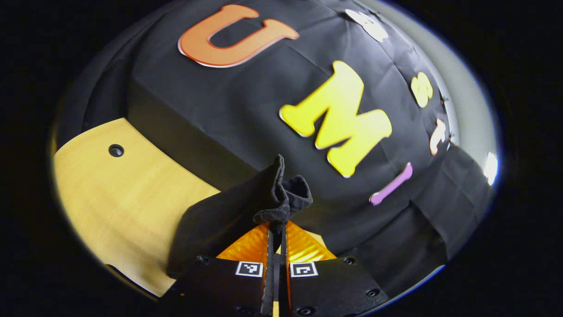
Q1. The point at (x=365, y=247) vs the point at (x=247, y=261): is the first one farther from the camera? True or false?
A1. true

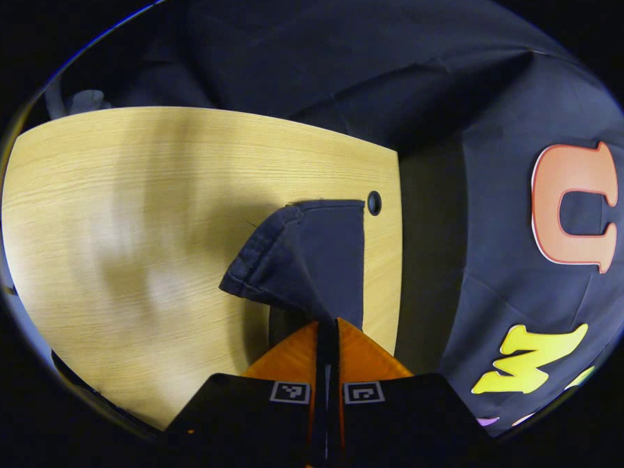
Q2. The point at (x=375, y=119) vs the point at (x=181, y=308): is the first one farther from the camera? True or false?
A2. true

